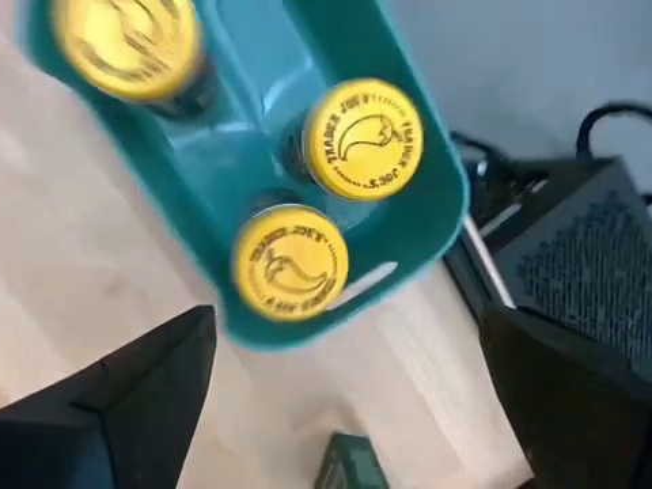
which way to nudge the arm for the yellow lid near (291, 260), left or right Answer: left
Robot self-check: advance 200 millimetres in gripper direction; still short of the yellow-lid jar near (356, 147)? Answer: no
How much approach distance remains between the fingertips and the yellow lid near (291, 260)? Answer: 7 centimetres
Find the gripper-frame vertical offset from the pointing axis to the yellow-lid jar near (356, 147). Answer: 3 centimetres up
